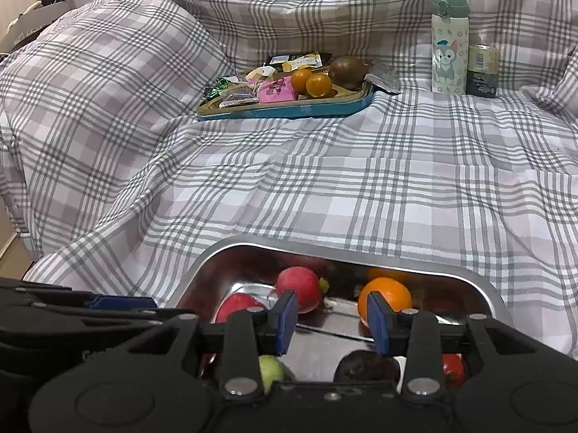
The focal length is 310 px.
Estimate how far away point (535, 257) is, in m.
0.226
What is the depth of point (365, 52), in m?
0.556
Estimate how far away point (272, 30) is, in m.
0.531
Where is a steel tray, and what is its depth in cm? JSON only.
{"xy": [246, 264], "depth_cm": 26.9}
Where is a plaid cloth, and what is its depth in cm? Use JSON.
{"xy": [533, 187], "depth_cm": 27.3}
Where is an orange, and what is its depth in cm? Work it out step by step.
Pixel: (317, 86)
Edges: (305, 85), (332, 85)
Apparent size = 332 − 305 = 27 px
Real size ≈ 3.8 cm
Distance = focal length × real size ÷ apparent size = 310 × 3.8 ÷ 27 = 43.6 cm
